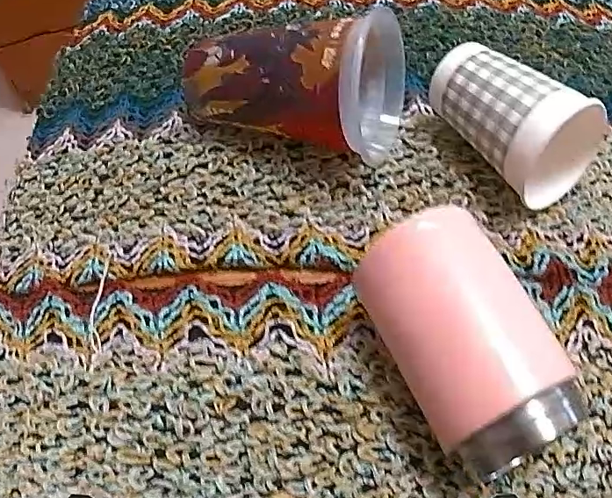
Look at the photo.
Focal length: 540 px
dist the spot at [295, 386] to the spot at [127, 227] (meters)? 0.138 metres
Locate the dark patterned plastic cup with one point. [286, 79]
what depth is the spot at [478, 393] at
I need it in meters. 0.183 metres
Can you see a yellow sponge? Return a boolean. false
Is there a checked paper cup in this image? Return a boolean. true
